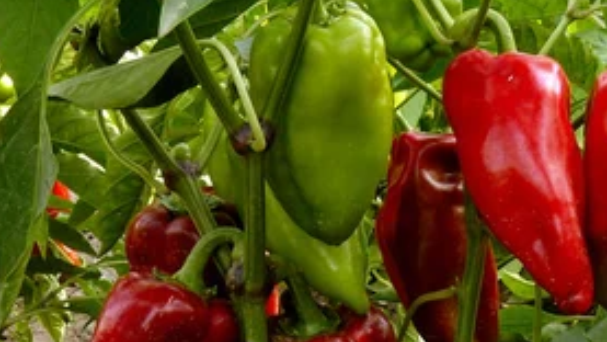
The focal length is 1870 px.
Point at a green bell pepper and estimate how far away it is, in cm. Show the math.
Pixel: (327, 121)
Endpoints: (325, 25), (329, 242)
Size in pixels = sqrt((329 - 325)^2 + (242 - 25)^2) = 217 px
Actual size: about 9.0 cm
Distance from the camera = focal length * actual size / size in pixels = 1870 * 9.0 / 217 = 77.6 cm
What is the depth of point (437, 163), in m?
0.866
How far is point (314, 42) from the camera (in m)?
0.777
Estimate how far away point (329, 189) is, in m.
0.778
